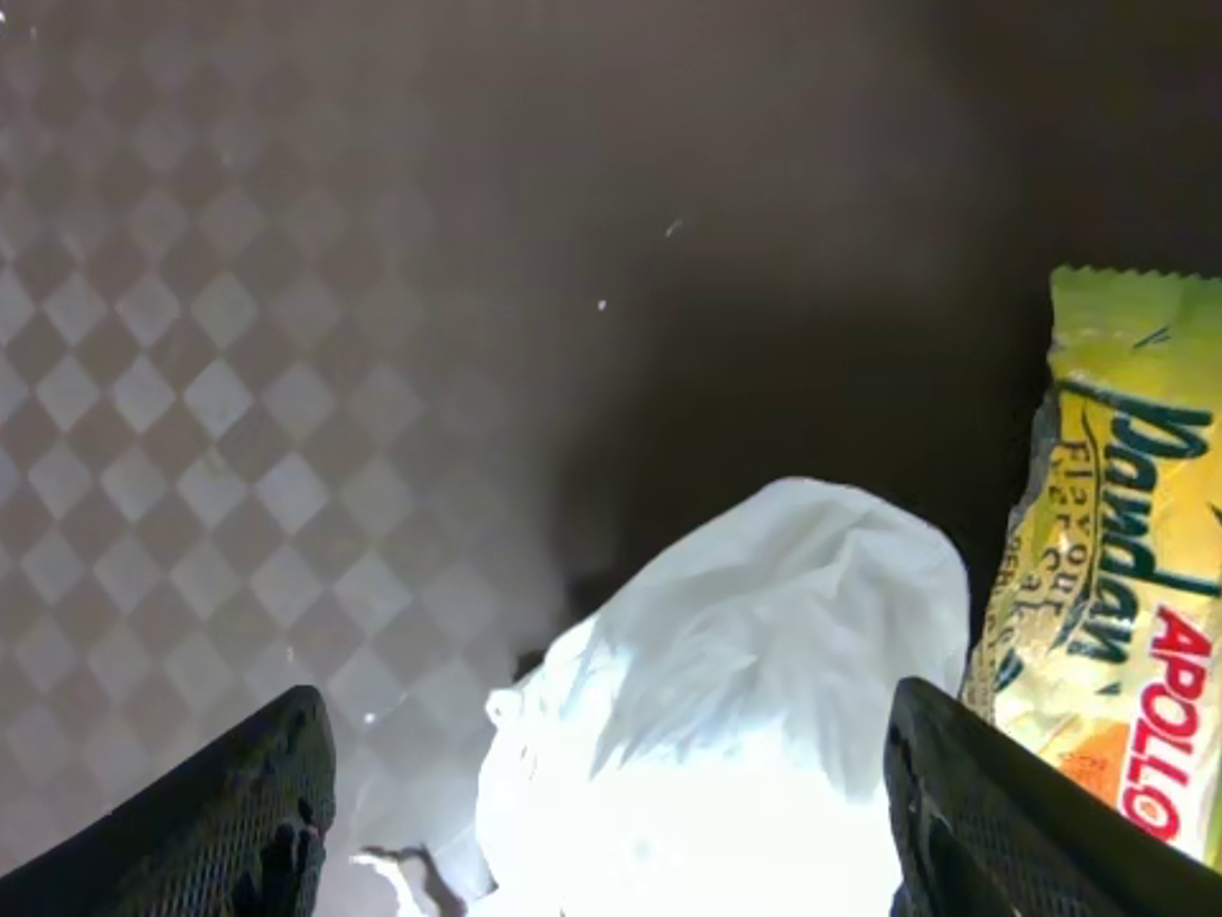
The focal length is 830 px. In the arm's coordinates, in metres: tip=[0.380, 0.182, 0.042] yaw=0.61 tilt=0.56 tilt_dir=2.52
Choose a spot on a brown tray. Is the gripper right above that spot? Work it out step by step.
Brown tray: pixel (296, 332)
Going straight down, the gripper lands at: (650, 684)
Error right in the picture ~ -0.069 m
Error up in the picture ~ 0.064 m
Picture right, in the arm's axes = (cos(yaw), sin(yaw)) = (cos(0.61), sin(0.61)) = (0.820, 0.573)
Picture up, in the arm's axes = (-sin(yaw), cos(yaw)) = (-0.573, 0.820)
Move = error right * picture right + error up * picture up = -0.069 * (0.820, 0.573) + 0.064 * (-0.573, 0.820) = (-0.093, 0.013) m
New position = tip + move = (0.380, 0.182) + (-0.093, 0.013) = (0.287, 0.195) m
Length of the move = sqrt((-0.093)**2 + 0.013**2) = 0.094 m
Lined up (within 0.02 m)? 0.094 >= 0.02, so no
